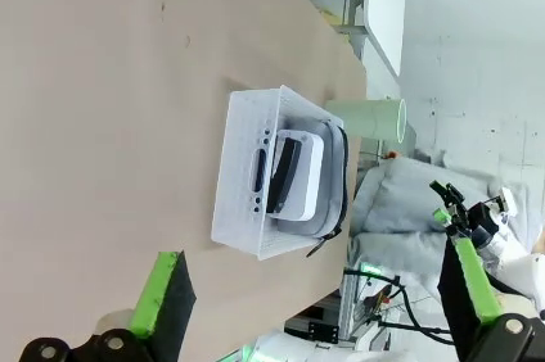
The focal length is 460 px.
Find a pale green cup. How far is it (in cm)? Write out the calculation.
Position in the image: (378, 120)
Endpoints: (365, 100), (365, 136)
Size in the image = 136 - 100 = 36 px
Actual size ≈ 7.3 cm
Distance from the camera = focal length × actual size / size in the image = 460 × 7.3 / 36 = 93.3 cm
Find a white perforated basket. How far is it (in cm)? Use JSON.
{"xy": [259, 113], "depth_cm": 57.4}
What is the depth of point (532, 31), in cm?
337.8
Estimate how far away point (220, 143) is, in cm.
58.1
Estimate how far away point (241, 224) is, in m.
0.56
